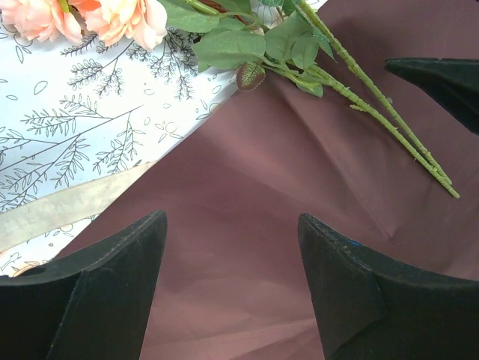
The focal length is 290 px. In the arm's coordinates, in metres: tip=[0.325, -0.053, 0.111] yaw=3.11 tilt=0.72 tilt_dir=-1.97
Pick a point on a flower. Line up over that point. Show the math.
Flower: pixel (137, 19)
Spot straight below the gripper: (197, 181)
Gap right in the image ≈ -0.040 m
Gap up in the image ≈ 0.099 m
Image right, in the arm's axes = (cos(yaw), sin(yaw)) = (cos(3.11), sin(3.11)) = (-1.000, 0.032)
Image up, in the arm's axes = (-sin(yaw), cos(yaw)) = (-0.032, -1.000)
Move = gap right * image right + gap up * image up = -0.040 * (-1.000, 0.032) + 0.099 * (-0.032, -1.000) = (0.037, -0.100) m
Target = tip + move = (0.325, -0.053) + (0.037, -0.100) = (0.362, -0.153) m
Length of the move = sqrt(0.037^2 + (-0.100)^2) = 0.107 m
Lined up to begin with (within 0.02 m)? 0.107 >= 0.02, so no
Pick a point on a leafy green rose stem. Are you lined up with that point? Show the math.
Leafy green rose stem: pixel (346, 59)
Spot straight below the gripper: (197, 181)
Gap right in the image ≈ 0.115 m
Gap up in the image ≈ 0.095 m
Image right, in the arm's axes = (cos(yaw), sin(yaw)) = (cos(3.11), sin(3.11)) = (-1.000, 0.032)
Image up, in the arm's axes = (-sin(yaw), cos(yaw)) = (-0.032, -1.000)
Move = gap right * image right + gap up * image up = 0.115 * (-1.000, 0.032) + 0.095 * (-0.032, -1.000) = (-0.118, -0.091) m
Target = tip + move = (0.325, -0.053) + (-0.118, -0.091) = (0.207, -0.144) m
Length of the move = sqrt((-0.118)^2 + (-0.091)^2) = 0.149 m
Lined up (within 0.02 m)? 0.149 >= 0.02, so no
